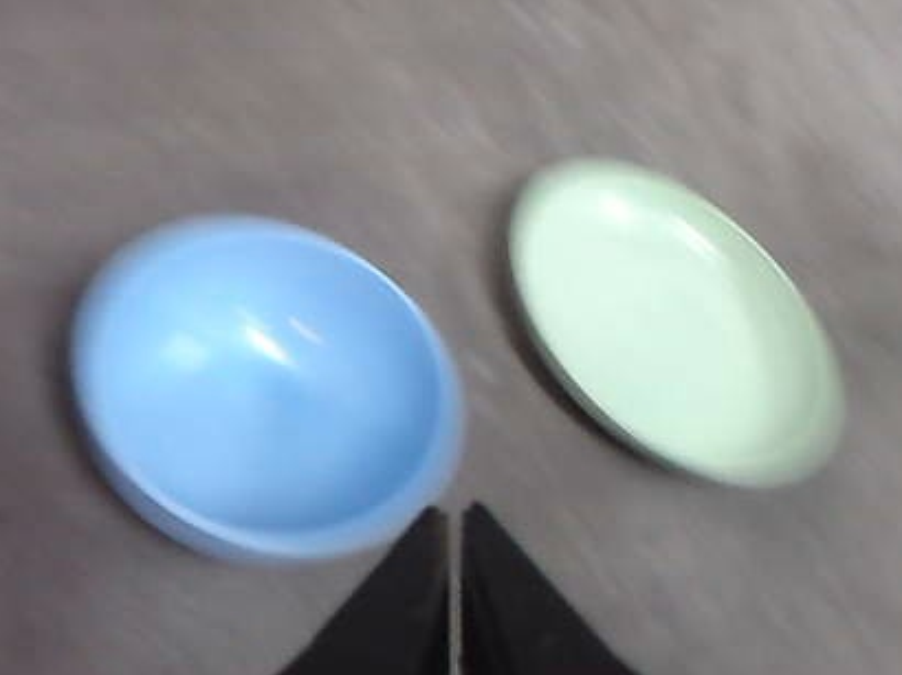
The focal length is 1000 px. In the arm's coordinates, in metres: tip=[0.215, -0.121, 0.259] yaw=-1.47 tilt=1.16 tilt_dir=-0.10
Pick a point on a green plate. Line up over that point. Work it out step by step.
Green plate: pixel (676, 333)
Where the gripper would land: below the image
Error right in the image: about 0.232 m
Error up in the image: about 0.301 m
Image right, in the arm's axes = (cos(yaw), sin(yaw)) = (cos(-1.47), sin(-1.47)) = (0.101, -0.995)
Image up, in the arm's axes = (-sin(yaw), cos(yaw)) = (0.995, 0.101)
Move = error right * image right + error up * image up = 0.232 * (0.101, -0.995) + 0.301 * (0.995, 0.101) = (0.323, -0.200) m
Goal = tip + move = (0.215, -0.121) + (0.323, -0.200) = (0.538, -0.321) m
Length of the move = sqrt(0.323^2 + (-0.200)^2) = 0.380 m
Lined up before moving (within 0.02 m)? 0.380 >= 0.02, so no
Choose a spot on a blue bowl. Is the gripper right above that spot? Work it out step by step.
Blue bowl: pixel (271, 405)
Where the gripper would land: below the image
Error right in the image: about 0.015 m
Error up in the image: about 0.180 m
Image right, in the arm's axes = (cos(yaw), sin(yaw)) = (cos(-1.47), sin(-1.47)) = (0.101, -0.995)
Image up, in the arm's axes = (-sin(yaw), cos(yaw)) = (0.995, 0.101)
Move = error right * image right + error up * image up = 0.015 * (0.101, -0.995) + 0.180 * (0.995, 0.101) = (0.181, 0.003) m
Goal = tip + move = (0.215, -0.121) + (0.181, 0.003) = (0.396, -0.118) m
Length of the move = sqrt(0.181^2 + 0.003^2) = 0.181 m
Lined up (within 0.02 m)? 0.181 >= 0.02, so no
